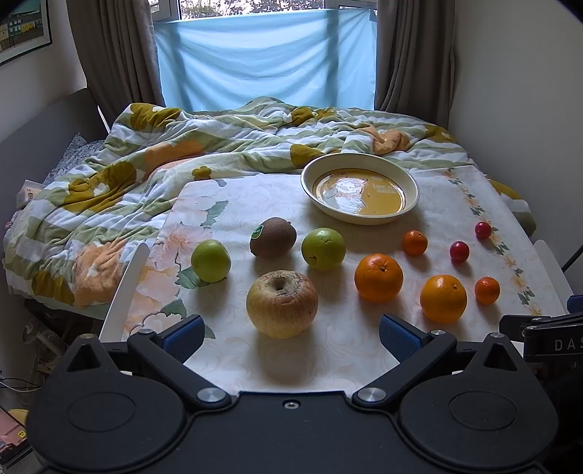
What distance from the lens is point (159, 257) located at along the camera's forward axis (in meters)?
0.36

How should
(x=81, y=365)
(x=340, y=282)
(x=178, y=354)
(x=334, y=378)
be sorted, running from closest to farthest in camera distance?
(x=81, y=365), (x=178, y=354), (x=334, y=378), (x=340, y=282)

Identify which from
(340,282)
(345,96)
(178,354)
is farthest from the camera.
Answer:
(345,96)

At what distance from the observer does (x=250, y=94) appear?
1.41 meters

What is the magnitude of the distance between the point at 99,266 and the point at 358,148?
88.0 centimetres

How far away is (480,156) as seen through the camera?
3.291 ft

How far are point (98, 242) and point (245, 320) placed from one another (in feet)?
2.16

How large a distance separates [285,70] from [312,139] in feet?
2.27

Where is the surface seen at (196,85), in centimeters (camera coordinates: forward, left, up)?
(133.7, 57.8, 102.2)

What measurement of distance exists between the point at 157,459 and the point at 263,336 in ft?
0.82

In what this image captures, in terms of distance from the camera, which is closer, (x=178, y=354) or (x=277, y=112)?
(x=178, y=354)

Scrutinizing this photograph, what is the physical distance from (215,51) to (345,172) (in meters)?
1.35

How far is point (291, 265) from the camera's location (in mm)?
348

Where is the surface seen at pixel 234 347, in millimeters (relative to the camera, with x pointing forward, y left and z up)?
(274, 61, -99)

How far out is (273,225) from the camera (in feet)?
1.12

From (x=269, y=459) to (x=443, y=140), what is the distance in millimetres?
1307

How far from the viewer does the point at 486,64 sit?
746mm

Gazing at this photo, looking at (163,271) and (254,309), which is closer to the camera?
(254,309)

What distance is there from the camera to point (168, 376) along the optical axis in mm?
66

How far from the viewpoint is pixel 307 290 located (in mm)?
255

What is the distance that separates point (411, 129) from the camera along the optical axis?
3.301 ft

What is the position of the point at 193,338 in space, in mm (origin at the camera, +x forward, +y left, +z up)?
(123, 48, -41)

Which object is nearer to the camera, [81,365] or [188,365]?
[81,365]
